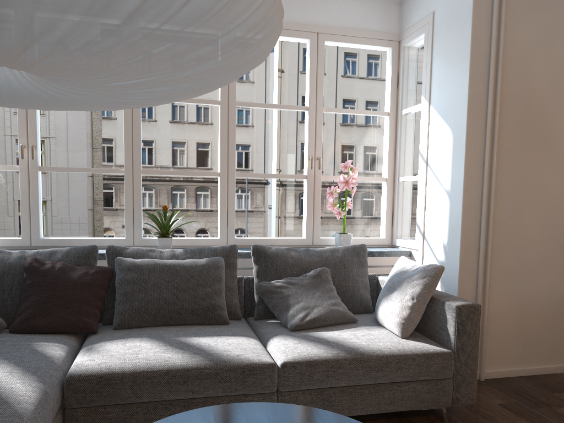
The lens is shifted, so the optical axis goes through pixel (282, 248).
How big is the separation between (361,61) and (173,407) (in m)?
54.1

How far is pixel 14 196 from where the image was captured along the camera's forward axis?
5461cm

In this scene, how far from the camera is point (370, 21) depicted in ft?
12.7

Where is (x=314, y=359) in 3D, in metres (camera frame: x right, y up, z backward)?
(0.16, -0.55, -2.39)

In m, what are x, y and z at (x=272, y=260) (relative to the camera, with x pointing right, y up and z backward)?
(-0.06, -0.08, -3.19)

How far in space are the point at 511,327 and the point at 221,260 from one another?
2013mm

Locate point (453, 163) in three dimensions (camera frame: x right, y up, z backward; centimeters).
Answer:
(114, 56, -324)

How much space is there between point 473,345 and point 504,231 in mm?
1011

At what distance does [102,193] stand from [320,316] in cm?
5731

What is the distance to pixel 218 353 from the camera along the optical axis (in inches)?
93.7

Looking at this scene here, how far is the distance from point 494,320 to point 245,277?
1.70 m

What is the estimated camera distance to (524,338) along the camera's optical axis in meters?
3.35

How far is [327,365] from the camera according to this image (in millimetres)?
2387

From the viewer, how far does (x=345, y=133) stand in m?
52.5

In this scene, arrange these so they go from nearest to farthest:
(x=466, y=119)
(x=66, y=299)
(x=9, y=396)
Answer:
(x=9, y=396), (x=66, y=299), (x=466, y=119)

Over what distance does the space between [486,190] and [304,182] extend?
104 ft

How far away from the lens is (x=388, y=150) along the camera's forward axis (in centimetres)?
399

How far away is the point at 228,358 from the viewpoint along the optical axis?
2.33 m

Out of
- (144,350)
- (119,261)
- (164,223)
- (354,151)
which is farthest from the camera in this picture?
(354,151)

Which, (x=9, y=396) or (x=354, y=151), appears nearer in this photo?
(x=9, y=396)

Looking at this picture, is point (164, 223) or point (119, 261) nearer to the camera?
point (119, 261)

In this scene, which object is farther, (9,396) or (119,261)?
(119,261)

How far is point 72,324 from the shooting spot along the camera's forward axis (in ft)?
8.66
